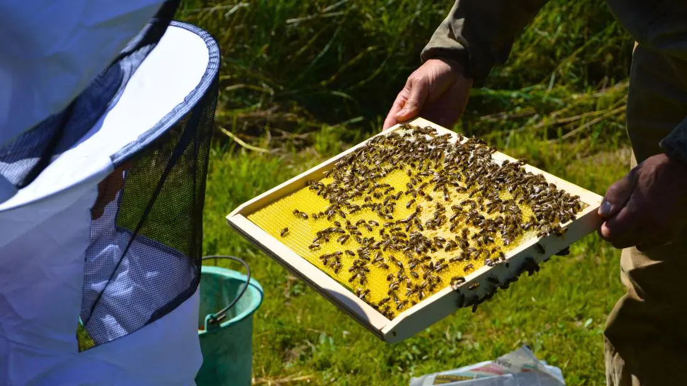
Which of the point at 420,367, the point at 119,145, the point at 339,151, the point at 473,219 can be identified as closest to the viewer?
the point at 119,145

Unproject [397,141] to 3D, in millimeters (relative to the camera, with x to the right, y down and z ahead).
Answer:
(182, -173, 2436)

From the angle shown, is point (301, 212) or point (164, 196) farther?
point (301, 212)

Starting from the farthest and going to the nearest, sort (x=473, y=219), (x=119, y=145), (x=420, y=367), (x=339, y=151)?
(x=339, y=151) → (x=420, y=367) → (x=473, y=219) → (x=119, y=145)

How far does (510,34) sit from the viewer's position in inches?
106

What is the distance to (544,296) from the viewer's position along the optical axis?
3.38 metres

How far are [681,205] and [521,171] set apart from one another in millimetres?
459

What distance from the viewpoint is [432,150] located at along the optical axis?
2342 mm

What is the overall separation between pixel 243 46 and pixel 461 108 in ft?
7.98

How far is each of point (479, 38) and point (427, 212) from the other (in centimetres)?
85

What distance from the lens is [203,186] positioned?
1814 mm

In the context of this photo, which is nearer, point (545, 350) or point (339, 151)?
point (545, 350)

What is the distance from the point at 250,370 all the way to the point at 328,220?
80cm

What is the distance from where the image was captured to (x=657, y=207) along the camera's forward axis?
1900 mm

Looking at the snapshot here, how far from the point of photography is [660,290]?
2461 millimetres

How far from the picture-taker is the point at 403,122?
2.60 m

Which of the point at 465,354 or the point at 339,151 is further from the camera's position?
the point at 339,151

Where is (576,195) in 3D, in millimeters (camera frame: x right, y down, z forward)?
(672, 6, 2074)

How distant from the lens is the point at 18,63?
134 centimetres

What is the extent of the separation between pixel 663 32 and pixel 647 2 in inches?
5.4

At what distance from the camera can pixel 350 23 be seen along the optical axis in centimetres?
477

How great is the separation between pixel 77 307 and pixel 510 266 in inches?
42.0

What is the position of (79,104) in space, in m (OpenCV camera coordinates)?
(-0.63, -0.21, 1.71)
